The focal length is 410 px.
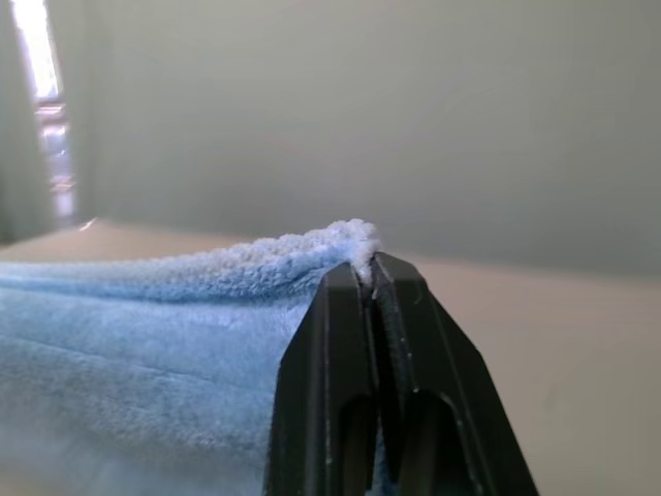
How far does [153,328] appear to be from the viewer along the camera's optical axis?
0.113 metres

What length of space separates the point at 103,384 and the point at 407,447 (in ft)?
0.297

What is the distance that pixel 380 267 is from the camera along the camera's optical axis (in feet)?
0.287

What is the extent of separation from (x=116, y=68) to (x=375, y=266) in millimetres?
948

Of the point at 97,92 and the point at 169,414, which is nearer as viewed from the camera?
the point at 169,414

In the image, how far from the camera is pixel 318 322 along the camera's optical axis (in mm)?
70

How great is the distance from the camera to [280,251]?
106 mm

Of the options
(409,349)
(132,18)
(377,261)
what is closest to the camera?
(409,349)

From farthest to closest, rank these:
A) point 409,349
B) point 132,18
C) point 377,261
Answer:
point 132,18, point 377,261, point 409,349

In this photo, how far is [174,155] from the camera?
34.12 inches

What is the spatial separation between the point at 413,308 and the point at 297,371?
0.90 inches

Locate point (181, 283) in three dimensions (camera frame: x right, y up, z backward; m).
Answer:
(-0.040, -0.010, -0.113)

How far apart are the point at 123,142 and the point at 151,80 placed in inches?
6.23

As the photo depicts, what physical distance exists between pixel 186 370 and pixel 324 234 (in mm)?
52

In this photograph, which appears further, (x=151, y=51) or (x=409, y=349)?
(x=151, y=51)

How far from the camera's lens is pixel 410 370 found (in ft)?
0.202

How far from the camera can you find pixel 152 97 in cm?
83.8

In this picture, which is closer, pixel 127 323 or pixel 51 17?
pixel 127 323

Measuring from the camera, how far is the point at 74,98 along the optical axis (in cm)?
89.0

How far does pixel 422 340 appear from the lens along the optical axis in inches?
2.60

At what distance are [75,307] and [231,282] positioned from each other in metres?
0.054

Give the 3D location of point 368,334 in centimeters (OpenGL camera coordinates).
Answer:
(0.7, -1.4, -6.8)

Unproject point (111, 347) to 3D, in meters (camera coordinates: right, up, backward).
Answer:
(-0.061, -0.028, -0.115)
